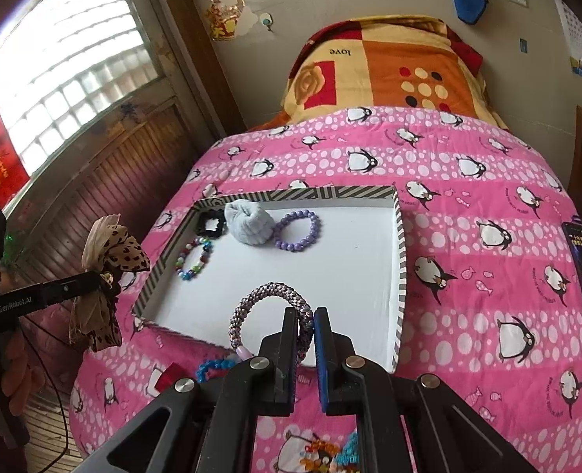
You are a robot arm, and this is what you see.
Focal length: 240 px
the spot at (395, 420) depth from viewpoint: 4.3 cm
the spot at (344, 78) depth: 47.9 cm
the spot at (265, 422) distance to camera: 17.6 cm
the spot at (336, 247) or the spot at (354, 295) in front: the spot at (354, 295)
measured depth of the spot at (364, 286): 24.5 cm
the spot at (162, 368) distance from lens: 24.0 cm
